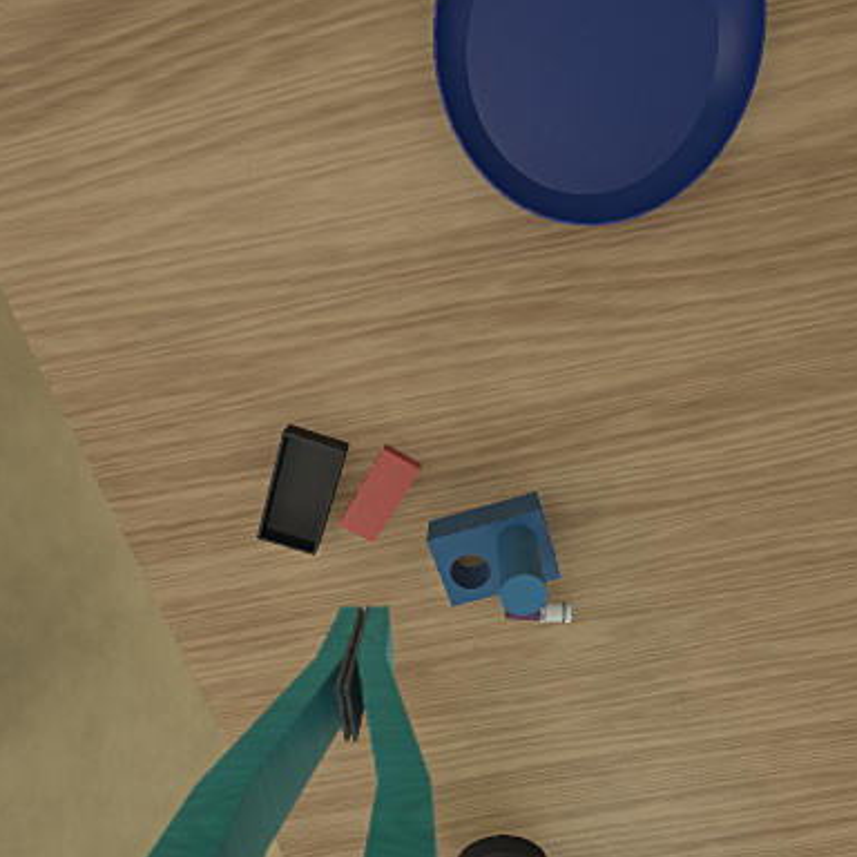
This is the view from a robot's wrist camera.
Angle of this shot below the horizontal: 71°
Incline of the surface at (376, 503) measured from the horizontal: 0°
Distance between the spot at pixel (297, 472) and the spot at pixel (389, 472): 6.5 cm
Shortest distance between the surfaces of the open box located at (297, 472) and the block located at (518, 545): 6.9 cm
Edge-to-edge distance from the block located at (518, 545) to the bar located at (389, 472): 2.7 cm
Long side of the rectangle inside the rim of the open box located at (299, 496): 7.9 cm
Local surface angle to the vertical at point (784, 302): 90°
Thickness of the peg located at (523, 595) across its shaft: 2.8 cm
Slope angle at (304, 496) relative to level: 0°
